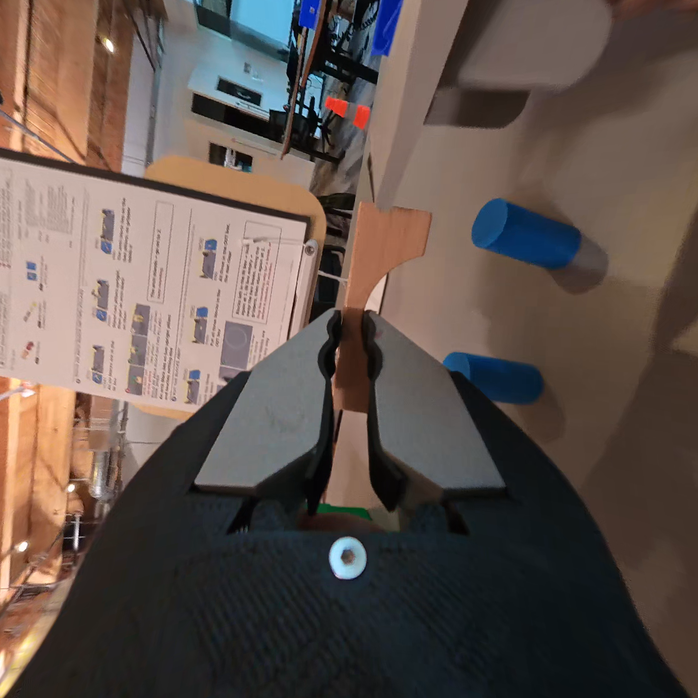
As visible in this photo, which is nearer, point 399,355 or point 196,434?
point 196,434

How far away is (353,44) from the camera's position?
4.27 metres

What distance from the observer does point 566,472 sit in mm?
186

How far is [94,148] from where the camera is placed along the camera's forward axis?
15.360 ft

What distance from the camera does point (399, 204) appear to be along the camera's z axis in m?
0.45

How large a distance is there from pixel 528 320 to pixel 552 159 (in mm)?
119

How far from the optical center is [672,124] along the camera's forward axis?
0.513 ft

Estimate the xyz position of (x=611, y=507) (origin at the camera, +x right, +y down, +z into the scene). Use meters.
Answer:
(0.136, 0.082, 0.163)

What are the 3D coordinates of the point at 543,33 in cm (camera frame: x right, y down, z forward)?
(5.5, -9.0, 8.6)

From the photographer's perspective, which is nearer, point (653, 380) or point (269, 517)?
point (269, 517)

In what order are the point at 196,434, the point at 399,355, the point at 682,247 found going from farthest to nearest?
the point at 682,247 > the point at 399,355 > the point at 196,434

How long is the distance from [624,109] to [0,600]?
245.00 inches

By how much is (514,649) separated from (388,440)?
0.04 metres

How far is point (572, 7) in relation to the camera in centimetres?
8.3

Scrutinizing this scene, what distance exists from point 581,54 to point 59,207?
0.54 meters

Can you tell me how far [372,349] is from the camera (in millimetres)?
107

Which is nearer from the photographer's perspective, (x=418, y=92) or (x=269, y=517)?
(x=269, y=517)

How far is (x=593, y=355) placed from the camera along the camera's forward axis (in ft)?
0.59

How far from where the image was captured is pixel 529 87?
9.2 centimetres

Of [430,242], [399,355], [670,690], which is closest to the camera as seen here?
[670,690]

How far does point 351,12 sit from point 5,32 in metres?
4.07

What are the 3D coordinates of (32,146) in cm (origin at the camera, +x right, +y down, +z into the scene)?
(-363.5, -232.7, 353.2)

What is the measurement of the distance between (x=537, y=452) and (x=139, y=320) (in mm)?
478
